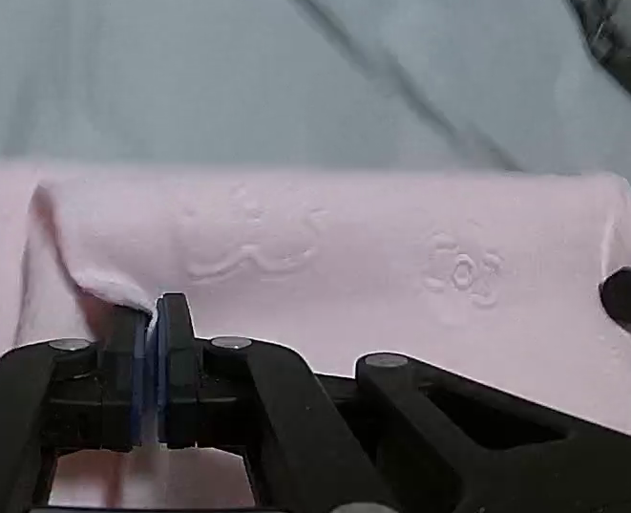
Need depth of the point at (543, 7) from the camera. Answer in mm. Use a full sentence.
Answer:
The point at (543, 7) sits 389 mm from the camera.
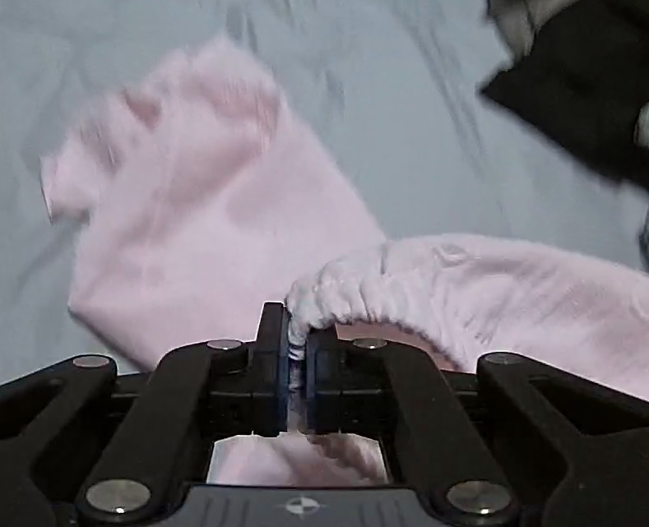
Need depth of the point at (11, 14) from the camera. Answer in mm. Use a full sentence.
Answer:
The point at (11, 14) sits 529 mm from the camera.
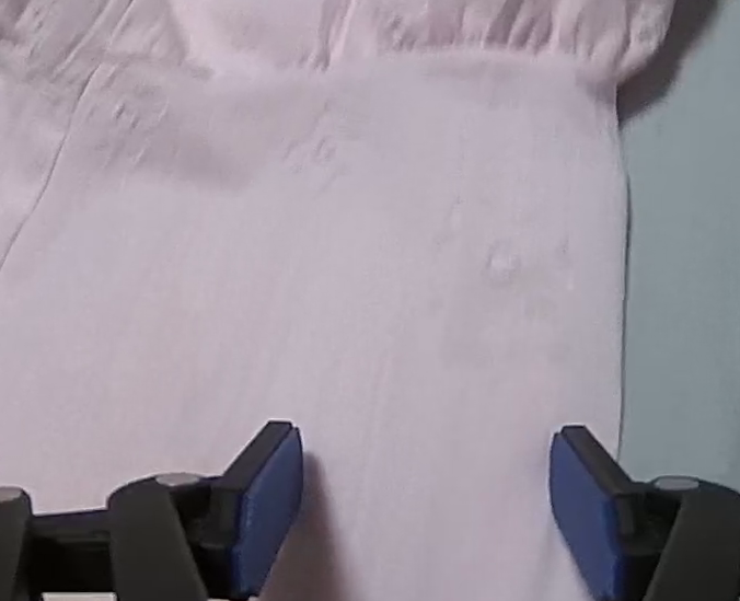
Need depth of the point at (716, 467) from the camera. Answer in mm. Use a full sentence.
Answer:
The point at (716, 467) sits 160 mm from the camera.
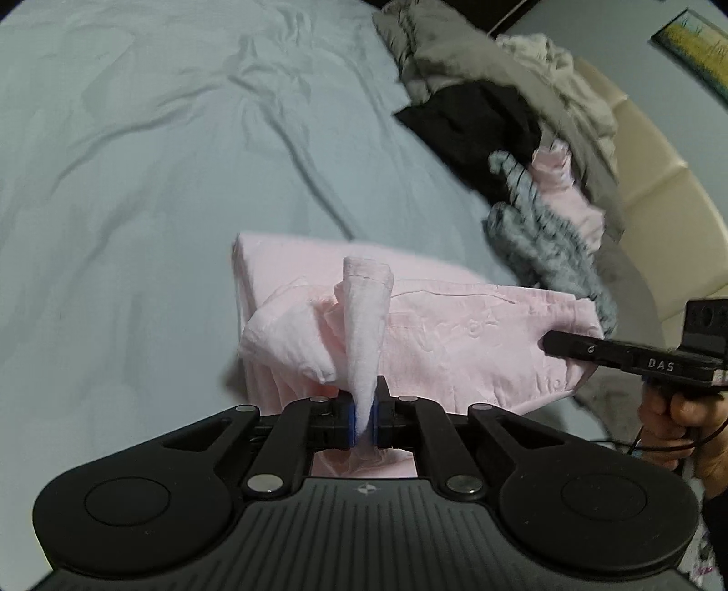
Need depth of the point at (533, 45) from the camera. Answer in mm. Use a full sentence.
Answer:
The point at (533, 45) sits 748 mm from the camera.
